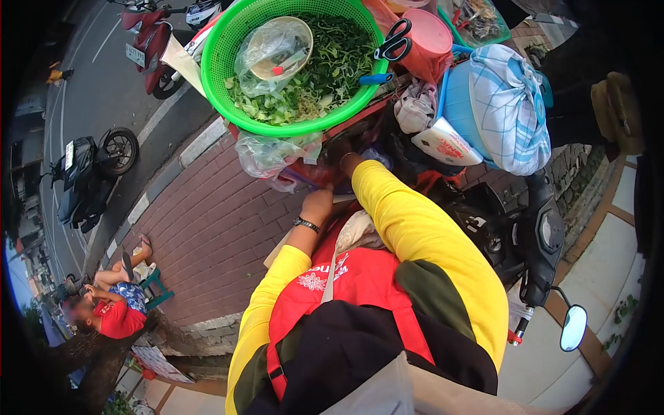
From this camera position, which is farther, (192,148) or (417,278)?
(192,148)

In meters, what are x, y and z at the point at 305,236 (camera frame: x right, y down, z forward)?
(-0.051, 0.070, 0.477)

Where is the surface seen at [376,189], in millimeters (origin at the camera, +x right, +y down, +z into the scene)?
(94, -31, 406)

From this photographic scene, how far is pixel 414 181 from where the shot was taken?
0.807 metres

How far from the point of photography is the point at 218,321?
5.785 feet

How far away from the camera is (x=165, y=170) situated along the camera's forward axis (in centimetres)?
137.6

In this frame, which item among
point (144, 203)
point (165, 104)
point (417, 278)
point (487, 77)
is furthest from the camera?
point (144, 203)

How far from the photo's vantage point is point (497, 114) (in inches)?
9.50

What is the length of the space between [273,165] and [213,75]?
245mm

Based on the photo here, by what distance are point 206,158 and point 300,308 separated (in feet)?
4.829

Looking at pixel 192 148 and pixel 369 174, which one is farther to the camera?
pixel 192 148

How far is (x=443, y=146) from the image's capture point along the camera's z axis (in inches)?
15.11

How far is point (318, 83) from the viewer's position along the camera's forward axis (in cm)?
41.9

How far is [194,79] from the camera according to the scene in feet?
0.964

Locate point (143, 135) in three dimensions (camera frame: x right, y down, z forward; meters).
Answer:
(-1.833, -0.699, 1.417)

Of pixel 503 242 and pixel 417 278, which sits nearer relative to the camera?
pixel 417 278

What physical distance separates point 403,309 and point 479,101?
0.350 metres

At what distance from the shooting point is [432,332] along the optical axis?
15.0 cm

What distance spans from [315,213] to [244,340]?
12.89 inches

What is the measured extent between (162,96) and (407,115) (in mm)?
1795

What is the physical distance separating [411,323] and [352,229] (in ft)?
0.807

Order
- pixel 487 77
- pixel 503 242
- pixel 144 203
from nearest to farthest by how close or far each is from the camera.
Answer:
pixel 487 77 → pixel 503 242 → pixel 144 203

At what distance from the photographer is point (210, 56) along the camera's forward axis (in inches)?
11.91
